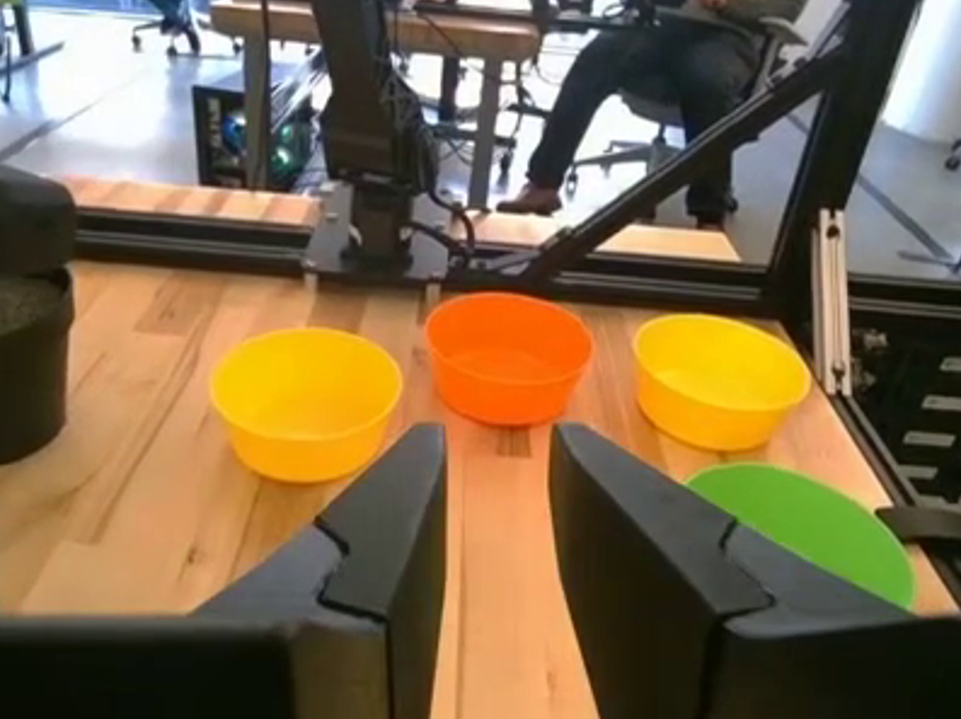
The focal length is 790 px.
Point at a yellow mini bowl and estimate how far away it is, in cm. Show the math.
Pixel: (311, 381)
Endpoints: (216, 406), (393, 406)
Apparent size = 393 − 216 = 177 px
Actual size ≈ 11.0 cm
Distance = focal length × actual size / apparent size = 790 × 11.0 / 177 = 49.1 cm
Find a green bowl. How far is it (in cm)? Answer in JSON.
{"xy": [773, 499], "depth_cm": 44.8}
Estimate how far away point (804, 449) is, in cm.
54.0
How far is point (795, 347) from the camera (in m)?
0.666
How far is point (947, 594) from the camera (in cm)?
43.5
